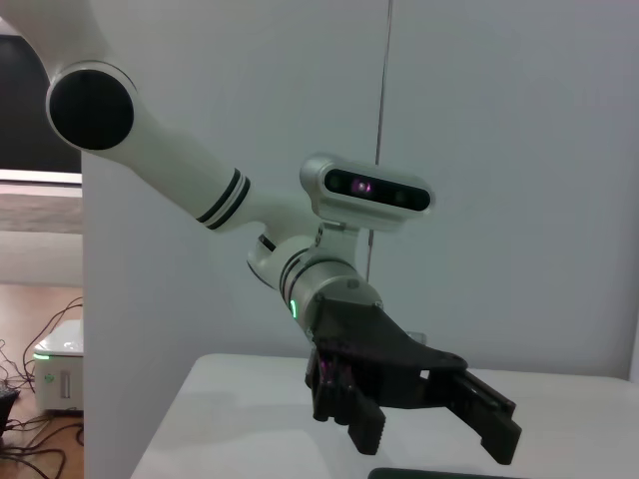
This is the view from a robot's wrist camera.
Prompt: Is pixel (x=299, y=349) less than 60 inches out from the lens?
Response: yes

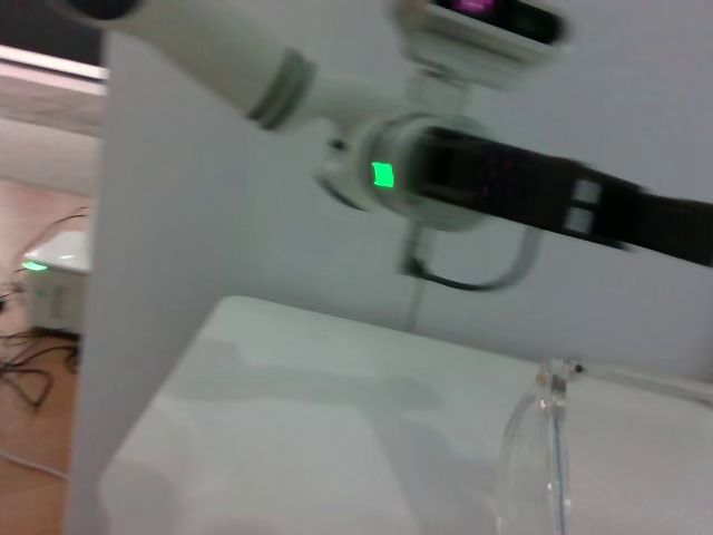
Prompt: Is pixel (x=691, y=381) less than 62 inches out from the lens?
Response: yes

